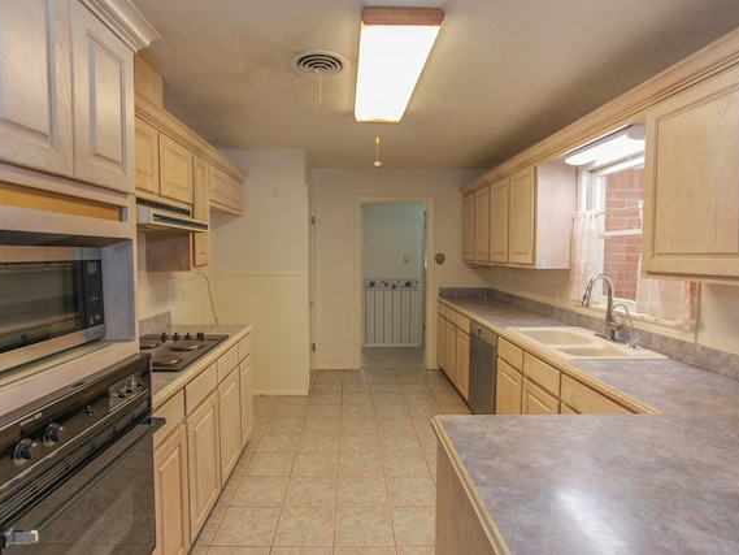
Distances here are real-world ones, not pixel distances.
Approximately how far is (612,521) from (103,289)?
5.07 ft

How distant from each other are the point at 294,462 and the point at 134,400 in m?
1.70

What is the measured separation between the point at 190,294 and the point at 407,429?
217 cm

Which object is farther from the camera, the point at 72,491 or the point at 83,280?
the point at 83,280

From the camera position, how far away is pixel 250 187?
152 inches

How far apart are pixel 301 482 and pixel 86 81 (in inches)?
92.0

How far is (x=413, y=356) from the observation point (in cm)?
555

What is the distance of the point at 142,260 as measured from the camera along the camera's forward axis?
2585mm

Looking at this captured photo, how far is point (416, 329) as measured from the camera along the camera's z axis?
20.3 ft

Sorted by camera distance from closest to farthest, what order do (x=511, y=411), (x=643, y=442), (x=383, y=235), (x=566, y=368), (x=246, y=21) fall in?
(x=643, y=442) → (x=246, y=21) → (x=566, y=368) → (x=511, y=411) → (x=383, y=235)

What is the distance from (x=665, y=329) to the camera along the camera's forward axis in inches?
84.8

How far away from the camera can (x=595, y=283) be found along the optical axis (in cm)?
288

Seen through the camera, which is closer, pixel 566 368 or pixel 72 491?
pixel 72 491

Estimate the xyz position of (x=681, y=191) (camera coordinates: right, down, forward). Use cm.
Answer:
(123, -34, 161)

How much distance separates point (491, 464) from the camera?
1019mm

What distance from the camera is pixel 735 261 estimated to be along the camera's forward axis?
140cm

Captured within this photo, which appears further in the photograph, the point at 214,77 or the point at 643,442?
the point at 214,77

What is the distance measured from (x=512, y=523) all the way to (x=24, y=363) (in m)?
1.21

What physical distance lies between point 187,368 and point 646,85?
2.44 meters

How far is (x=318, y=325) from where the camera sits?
4.77m

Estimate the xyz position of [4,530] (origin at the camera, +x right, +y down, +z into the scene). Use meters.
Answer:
(-0.75, 0.52, 0.78)

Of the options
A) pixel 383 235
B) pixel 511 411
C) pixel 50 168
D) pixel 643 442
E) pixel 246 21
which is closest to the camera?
pixel 50 168

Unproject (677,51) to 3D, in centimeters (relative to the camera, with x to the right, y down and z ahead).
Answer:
(148, -109, 197)
